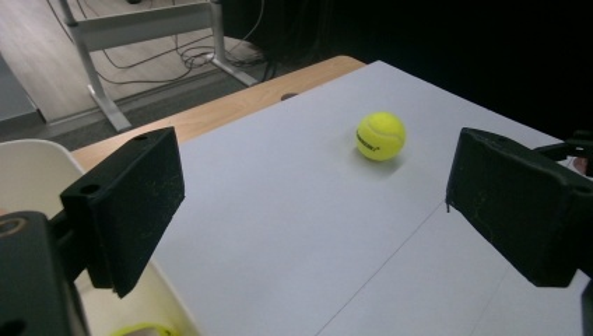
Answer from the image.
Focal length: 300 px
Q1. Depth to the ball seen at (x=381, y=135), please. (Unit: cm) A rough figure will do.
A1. 39 cm

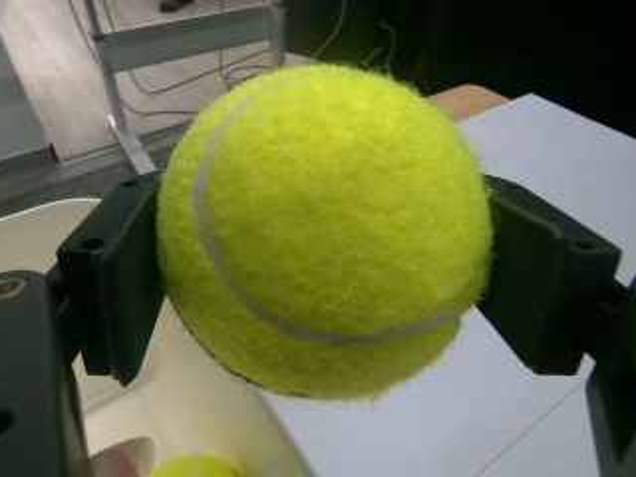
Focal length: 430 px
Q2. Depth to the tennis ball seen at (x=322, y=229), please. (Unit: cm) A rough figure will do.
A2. 8 cm

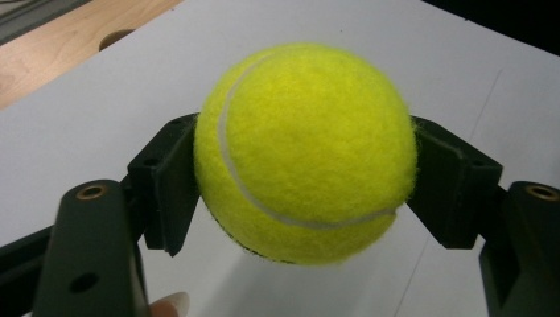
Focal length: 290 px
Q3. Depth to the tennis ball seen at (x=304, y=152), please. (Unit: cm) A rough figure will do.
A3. 8 cm

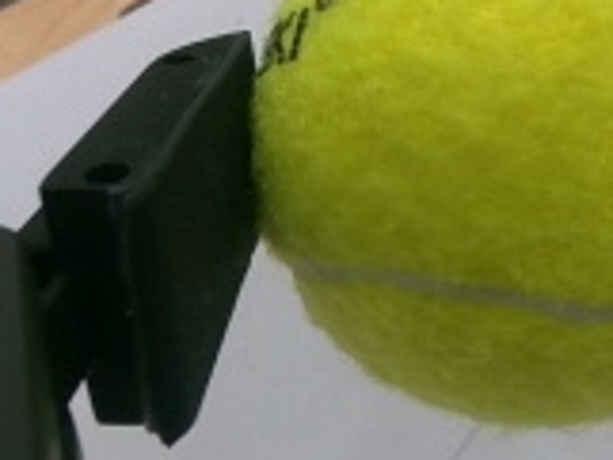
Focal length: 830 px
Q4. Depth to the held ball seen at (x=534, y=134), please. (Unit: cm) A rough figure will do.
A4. 8 cm

